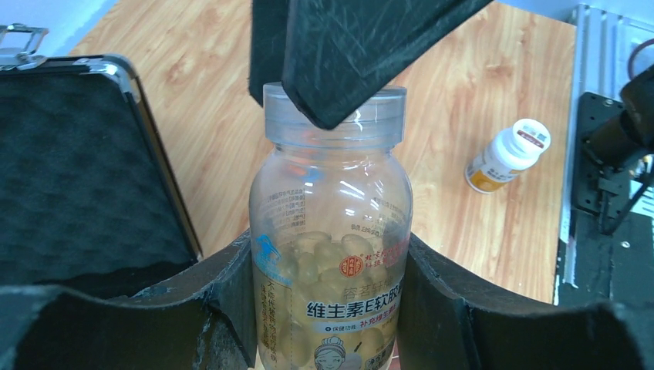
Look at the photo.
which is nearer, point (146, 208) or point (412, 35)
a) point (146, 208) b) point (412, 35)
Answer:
b
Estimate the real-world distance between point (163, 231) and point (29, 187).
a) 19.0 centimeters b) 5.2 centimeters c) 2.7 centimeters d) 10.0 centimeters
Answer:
d
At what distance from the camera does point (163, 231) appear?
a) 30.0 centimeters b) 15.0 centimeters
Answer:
a
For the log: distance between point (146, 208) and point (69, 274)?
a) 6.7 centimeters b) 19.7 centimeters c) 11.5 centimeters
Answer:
c
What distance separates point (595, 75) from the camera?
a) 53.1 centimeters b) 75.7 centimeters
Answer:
a
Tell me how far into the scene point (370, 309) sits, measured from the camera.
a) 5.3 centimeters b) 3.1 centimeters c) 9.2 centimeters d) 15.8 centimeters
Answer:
c
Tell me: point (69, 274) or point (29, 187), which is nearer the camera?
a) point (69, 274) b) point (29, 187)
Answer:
b
